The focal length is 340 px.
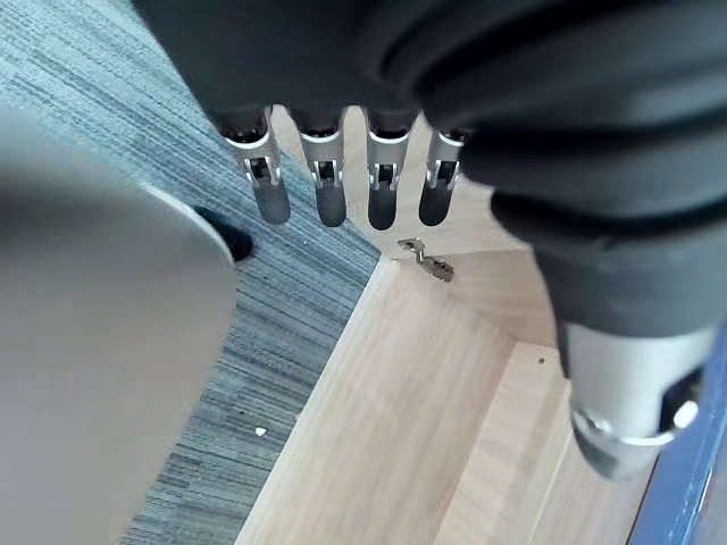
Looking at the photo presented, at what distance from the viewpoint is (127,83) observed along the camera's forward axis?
49.1cm

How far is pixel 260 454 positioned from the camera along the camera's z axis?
583 mm

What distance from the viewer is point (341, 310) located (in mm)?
639

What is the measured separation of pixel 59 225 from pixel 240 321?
0.500 metres

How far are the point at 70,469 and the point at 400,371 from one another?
1.757ft

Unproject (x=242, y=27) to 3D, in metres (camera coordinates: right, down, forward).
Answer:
(-0.020, -0.038, 0.052)

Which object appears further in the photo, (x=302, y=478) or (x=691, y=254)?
(x=302, y=478)

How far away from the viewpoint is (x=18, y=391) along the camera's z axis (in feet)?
0.294

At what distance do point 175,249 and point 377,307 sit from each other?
1.602 ft

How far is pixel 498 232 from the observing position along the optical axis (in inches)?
14.13

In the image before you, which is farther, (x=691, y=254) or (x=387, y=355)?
(x=387, y=355)

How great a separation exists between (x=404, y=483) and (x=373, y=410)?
15.7 cm

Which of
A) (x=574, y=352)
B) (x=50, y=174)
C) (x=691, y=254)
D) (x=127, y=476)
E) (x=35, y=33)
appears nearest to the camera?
(x=691, y=254)

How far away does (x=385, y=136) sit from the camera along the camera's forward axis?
0.130 metres

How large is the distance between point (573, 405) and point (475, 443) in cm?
70.7

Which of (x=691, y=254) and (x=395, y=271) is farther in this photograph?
(x=395, y=271)

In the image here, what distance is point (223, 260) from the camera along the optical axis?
0.462ft

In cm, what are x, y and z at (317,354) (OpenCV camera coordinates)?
(-10.0, 13.4, 62.2)

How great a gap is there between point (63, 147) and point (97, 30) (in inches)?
22.63

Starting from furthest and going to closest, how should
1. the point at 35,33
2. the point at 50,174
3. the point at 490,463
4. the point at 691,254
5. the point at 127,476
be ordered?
the point at 490,463
the point at 35,33
the point at 127,476
the point at 50,174
the point at 691,254

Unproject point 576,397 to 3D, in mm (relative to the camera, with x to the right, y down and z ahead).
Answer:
(38, 22, 63)

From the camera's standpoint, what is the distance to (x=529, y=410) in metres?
0.629

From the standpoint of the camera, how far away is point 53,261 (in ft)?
0.296
